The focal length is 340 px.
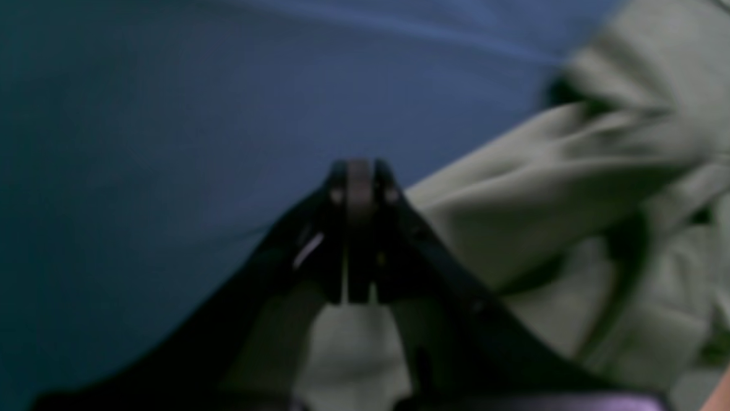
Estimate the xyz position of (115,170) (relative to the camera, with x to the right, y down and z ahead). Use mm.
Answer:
(-98, -14, 130)

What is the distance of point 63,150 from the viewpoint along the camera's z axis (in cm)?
12.6

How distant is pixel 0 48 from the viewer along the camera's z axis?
12.5cm

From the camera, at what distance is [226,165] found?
140 mm

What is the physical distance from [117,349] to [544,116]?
0.223m

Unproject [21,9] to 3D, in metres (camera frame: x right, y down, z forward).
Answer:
(-0.135, -0.077, 0.128)

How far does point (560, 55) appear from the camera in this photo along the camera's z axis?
0.197 m

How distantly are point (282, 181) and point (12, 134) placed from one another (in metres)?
0.101

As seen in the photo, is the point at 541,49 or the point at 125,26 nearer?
the point at 125,26

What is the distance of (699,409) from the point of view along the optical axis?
0.581 feet

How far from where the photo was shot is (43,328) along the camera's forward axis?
0.117 metres

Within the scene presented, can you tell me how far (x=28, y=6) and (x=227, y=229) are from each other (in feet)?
0.385

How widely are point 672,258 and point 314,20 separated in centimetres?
21.6

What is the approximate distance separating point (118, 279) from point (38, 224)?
0.035m

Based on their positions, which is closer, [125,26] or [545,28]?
[125,26]

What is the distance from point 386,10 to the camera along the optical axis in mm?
167

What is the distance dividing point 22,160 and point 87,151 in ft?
0.072

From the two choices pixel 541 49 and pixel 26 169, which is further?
pixel 541 49

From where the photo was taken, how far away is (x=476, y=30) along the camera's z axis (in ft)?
0.603

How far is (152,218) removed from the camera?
5.15 inches

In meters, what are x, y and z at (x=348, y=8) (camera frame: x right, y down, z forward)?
(-0.008, -0.094, 0.162)
